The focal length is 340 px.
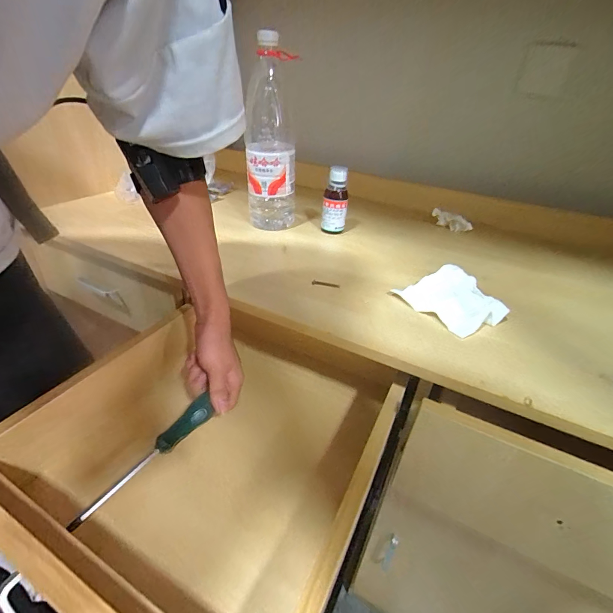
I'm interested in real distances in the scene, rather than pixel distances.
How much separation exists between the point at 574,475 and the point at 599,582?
13.9 cm

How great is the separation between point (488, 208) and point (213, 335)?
0.76 meters

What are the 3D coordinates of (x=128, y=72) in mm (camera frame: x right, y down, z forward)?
(-131, -172, 250)

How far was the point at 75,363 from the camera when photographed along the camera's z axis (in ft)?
1.53

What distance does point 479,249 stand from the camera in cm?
69.6

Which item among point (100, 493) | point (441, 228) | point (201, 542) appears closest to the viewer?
point (201, 542)

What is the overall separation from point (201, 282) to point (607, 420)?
44.7cm

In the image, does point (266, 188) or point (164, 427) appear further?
point (266, 188)

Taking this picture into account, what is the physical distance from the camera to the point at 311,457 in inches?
16.85

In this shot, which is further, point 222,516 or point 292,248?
point 292,248

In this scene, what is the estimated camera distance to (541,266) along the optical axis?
0.61m

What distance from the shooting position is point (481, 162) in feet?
2.60

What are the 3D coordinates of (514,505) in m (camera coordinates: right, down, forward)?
(0.213, 0.204, 0.350)

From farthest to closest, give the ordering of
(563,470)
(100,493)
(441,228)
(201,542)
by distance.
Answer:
(441,228) → (100,493) → (201,542) → (563,470)

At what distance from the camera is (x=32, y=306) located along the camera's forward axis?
443 millimetres

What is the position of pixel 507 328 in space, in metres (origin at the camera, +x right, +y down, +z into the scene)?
(0.269, 0.029, 0.455)

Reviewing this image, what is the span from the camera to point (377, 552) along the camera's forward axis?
1.970 ft

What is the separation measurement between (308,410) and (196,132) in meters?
0.37

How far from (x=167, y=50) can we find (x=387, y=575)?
836 millimetres

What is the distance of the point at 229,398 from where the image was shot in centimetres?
42.7

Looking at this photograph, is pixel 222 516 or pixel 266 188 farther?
pixel 266 188

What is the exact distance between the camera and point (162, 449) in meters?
0.37

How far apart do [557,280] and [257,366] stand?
20.58 inches
